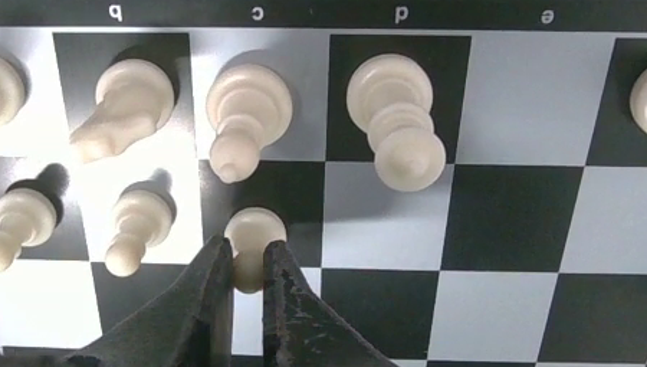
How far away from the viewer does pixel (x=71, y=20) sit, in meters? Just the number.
0.135
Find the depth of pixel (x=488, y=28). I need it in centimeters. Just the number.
13.9
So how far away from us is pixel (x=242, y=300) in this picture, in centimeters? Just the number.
17.2
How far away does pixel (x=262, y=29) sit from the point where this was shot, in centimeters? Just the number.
13.8
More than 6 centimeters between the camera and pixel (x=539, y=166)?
Yes
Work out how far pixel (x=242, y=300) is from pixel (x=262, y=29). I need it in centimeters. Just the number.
7.6
